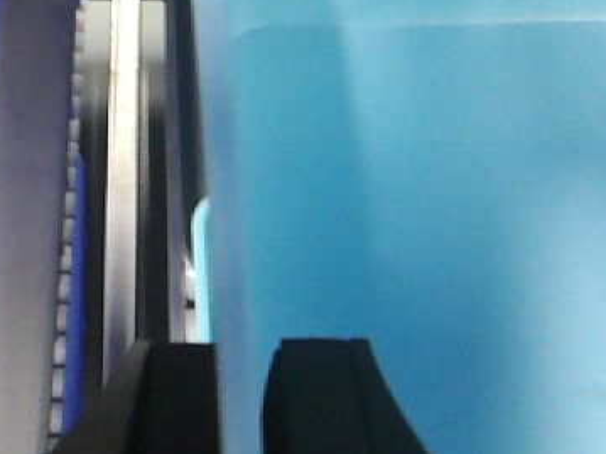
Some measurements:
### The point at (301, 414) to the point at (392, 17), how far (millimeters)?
150 millimeters.

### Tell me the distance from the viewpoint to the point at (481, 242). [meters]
0.21 meters.

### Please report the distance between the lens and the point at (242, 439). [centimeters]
9 centimeters.

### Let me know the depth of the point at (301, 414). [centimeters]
10 centimeters.

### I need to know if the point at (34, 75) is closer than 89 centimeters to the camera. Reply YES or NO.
YES.

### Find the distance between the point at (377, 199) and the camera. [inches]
8 inches.

